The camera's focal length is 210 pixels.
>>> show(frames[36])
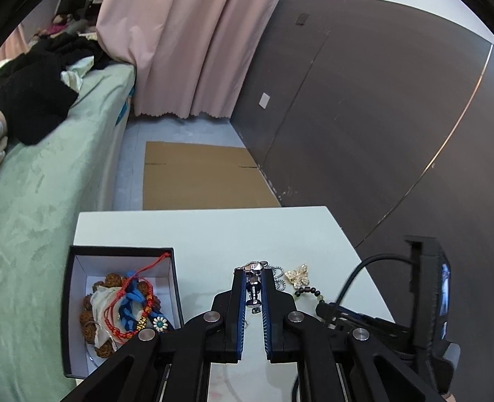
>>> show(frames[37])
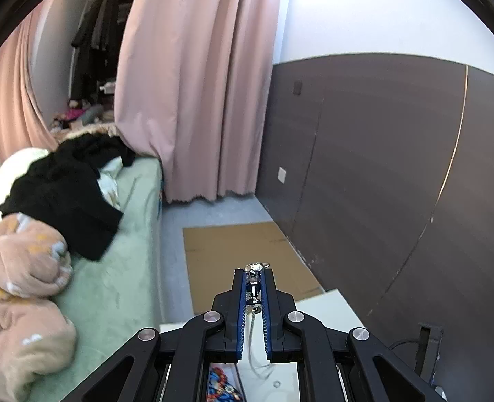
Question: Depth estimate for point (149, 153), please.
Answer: About 1.200 m.

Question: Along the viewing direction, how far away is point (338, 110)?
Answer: Close to 0.873 m.

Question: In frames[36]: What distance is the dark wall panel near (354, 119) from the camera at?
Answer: I'd say 0.680 m.

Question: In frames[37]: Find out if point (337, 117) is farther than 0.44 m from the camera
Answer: Yes

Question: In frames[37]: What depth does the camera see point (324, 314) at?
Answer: 0.406 m or so.

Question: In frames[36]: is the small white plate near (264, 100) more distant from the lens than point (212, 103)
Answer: No

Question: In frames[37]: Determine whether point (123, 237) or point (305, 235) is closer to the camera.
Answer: Pretty sure it's point (123, 237).

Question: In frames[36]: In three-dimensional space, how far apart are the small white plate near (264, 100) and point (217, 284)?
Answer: 1.222 m

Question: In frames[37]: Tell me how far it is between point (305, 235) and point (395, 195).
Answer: Just about 0.635 m.

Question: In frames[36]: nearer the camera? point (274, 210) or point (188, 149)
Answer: The nearer one is point (274, 210).

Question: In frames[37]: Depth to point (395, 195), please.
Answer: Depth: 0.618 m.

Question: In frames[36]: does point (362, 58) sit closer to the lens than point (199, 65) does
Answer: Yes

